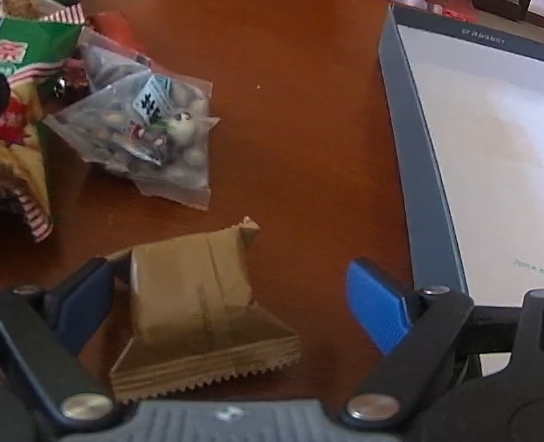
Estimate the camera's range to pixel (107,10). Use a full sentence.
From where the picture was taken, pixel (107,10) is about 339 mm away.
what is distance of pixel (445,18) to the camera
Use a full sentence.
From the viewpoint of this photo, pixel (445,18) is 316 mm away.
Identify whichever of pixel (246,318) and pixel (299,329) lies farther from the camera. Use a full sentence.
Measured from the camera, the farther of pixel (246,318) and pixel (299,329) is pixel (299,329).
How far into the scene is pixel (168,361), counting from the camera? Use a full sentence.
Pixel (168,361) lies at roughly 124 mm from the camera.
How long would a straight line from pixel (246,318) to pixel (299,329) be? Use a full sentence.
Measured in 3D, the distance from pixel (246,318) to pixel (299,329) is 49 mm.
